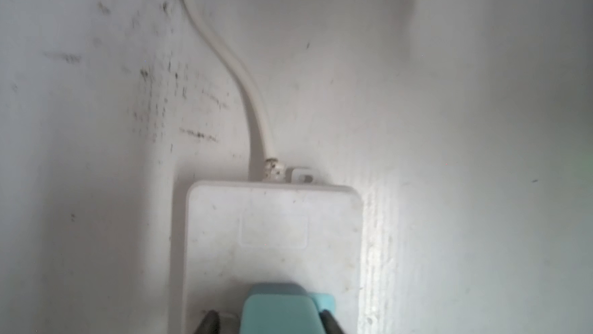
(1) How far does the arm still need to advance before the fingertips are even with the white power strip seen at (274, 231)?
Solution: 2.0 centimetres
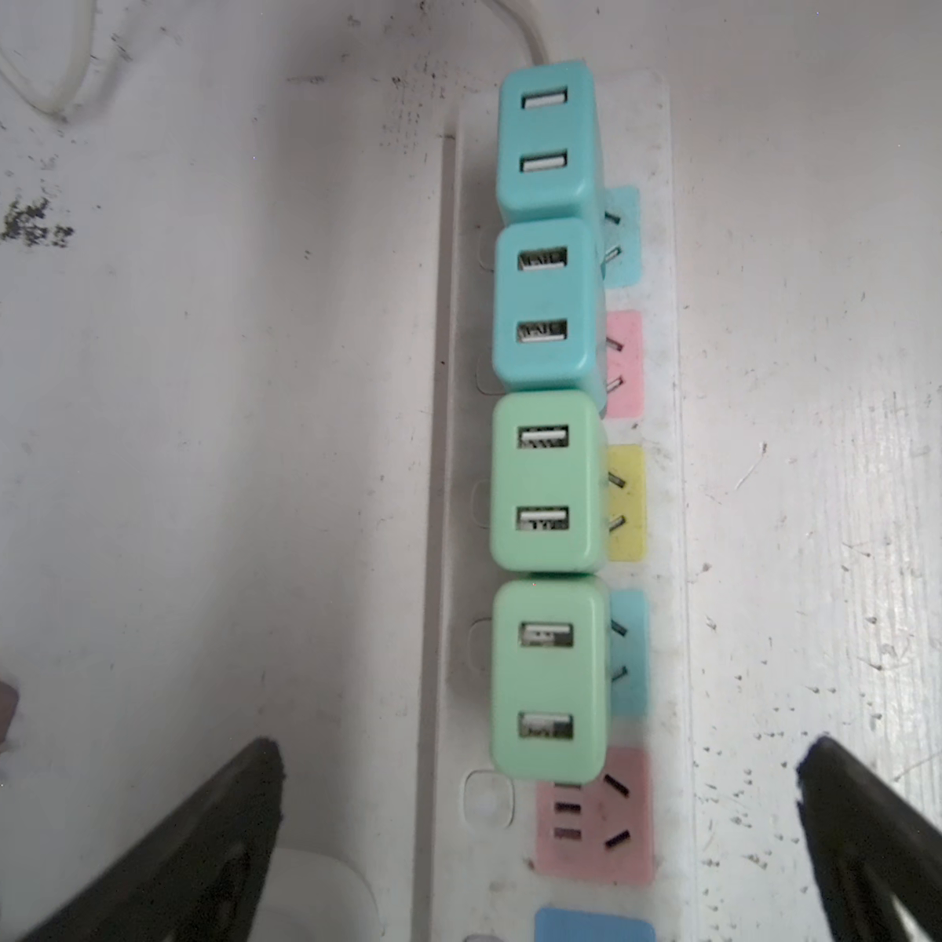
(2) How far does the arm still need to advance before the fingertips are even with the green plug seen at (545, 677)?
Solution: 2.6 centimetres
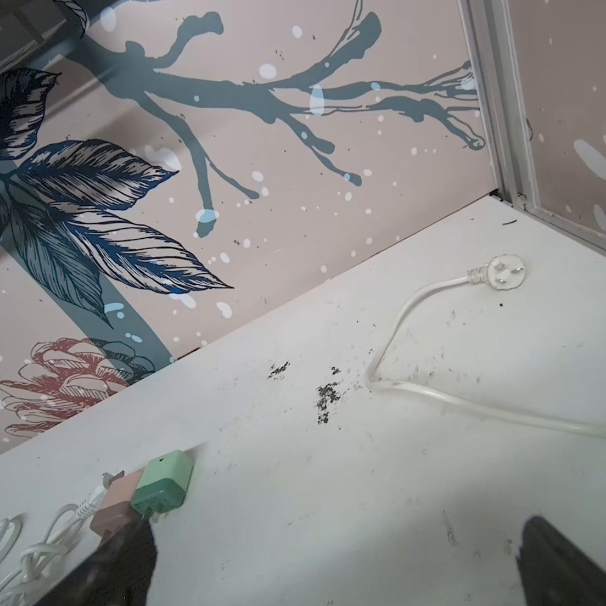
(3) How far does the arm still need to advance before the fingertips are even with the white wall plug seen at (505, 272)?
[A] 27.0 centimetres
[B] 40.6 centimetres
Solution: A
